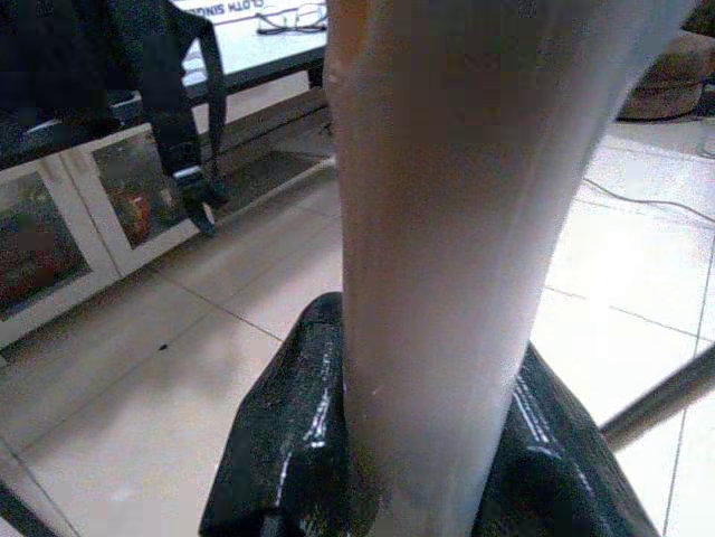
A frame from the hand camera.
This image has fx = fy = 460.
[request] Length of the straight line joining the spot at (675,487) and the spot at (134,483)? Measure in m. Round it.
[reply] The distance is about 0.95 metres.
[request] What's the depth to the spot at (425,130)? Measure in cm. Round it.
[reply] The camera is 5 centimetres from the spot at (425,130).
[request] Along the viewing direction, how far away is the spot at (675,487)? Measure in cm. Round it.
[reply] That's 77 centimetres.
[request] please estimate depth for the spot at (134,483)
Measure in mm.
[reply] It's roughly 830 millimetres from the lens.
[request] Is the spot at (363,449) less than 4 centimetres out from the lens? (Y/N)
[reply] N
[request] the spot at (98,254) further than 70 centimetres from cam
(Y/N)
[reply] Y
